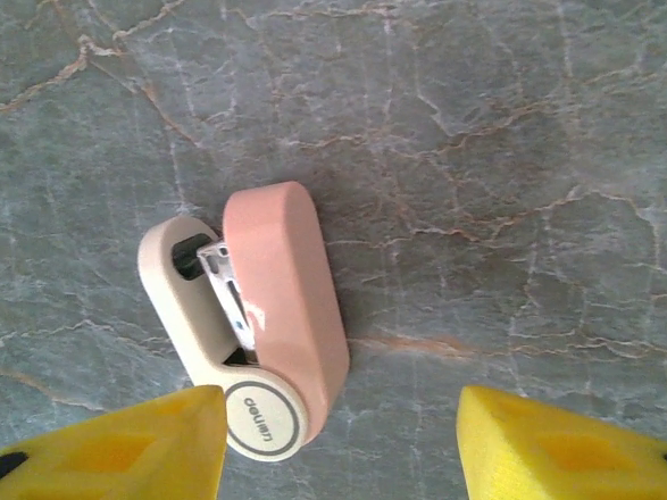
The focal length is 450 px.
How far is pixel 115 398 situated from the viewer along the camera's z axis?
0.165 meters

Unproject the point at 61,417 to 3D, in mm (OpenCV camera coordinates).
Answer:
(-108, 66, 178)

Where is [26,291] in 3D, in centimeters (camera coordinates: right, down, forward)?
(-11.2, 1.5, 16.3)

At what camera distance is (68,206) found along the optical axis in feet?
0.475

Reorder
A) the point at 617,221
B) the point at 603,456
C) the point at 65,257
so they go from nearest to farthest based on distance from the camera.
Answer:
the point at 603,456, the point at 617,221, the point at 65,257

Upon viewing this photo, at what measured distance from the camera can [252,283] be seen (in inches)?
4.03

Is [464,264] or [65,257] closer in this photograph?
[464,264]

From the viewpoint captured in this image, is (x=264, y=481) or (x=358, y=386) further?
(x=264, y=481)

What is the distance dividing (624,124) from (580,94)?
11mm

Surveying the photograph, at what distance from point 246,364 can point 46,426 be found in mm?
124

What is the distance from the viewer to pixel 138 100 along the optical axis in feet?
0.411

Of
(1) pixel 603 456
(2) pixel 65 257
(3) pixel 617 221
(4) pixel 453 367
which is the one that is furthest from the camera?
(2) pixel 65 257

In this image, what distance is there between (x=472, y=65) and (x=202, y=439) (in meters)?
0.094

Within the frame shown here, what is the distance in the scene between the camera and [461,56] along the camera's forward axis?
0.318 ft

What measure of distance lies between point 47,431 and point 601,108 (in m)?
0.222

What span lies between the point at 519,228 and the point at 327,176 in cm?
4.9

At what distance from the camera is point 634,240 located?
3.82 inches

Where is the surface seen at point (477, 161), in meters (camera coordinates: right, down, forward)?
(0.034, -0.021, 0.102)

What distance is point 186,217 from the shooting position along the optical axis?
11.9 cm

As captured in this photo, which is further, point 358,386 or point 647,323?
point 358,386

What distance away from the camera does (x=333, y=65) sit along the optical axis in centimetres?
10.6

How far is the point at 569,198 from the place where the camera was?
9.9 centimetres

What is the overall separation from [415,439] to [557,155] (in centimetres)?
8.7
